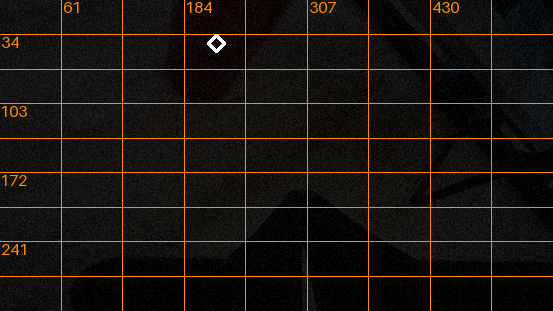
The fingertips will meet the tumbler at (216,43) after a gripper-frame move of 0.057 metres left, 0.065 metres up and 0.129 metres forward.
